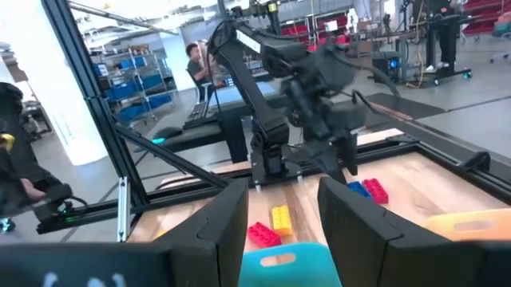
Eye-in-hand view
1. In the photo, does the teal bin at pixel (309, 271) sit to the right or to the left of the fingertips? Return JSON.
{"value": "right"}
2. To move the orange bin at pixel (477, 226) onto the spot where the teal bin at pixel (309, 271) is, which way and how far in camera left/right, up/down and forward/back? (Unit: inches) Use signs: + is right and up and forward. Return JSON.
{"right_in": -8.4, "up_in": -2.6, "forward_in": 0.7}
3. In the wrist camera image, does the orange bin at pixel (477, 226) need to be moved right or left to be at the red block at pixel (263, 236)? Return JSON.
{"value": "left"}
